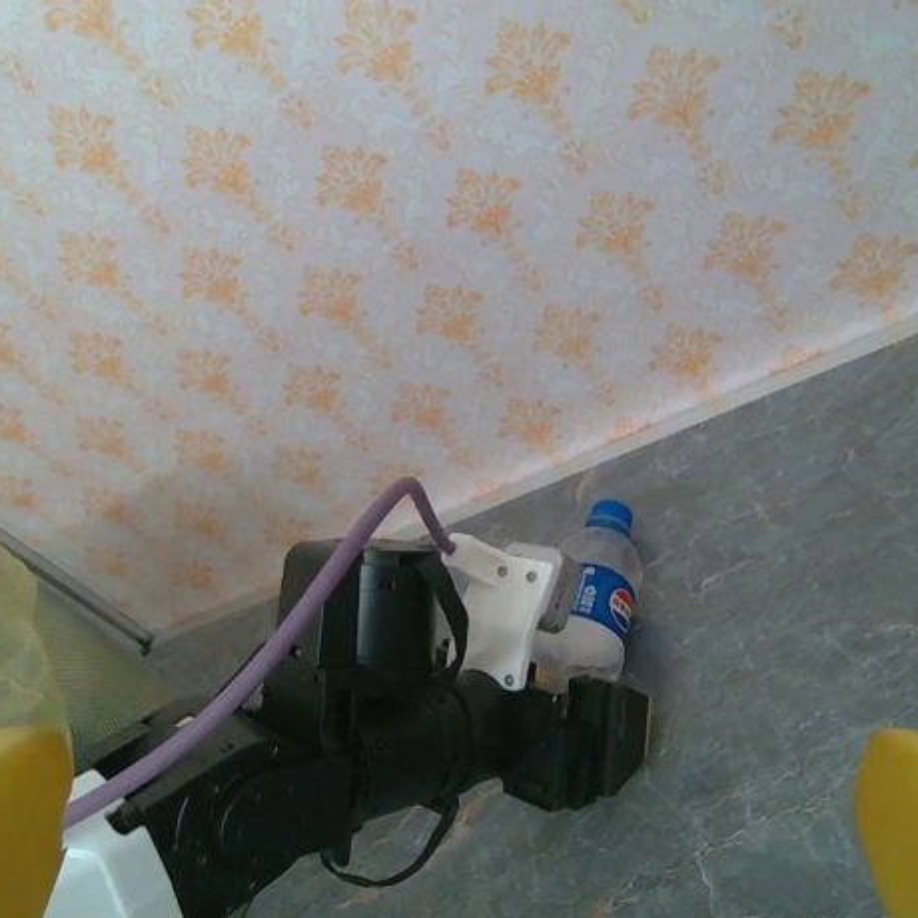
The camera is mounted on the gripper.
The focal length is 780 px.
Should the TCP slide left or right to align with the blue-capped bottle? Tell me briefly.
For the blue-capped bottle, it's right.

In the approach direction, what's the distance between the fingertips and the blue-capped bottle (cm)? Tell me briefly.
29.8 centimeters from the fingertips.

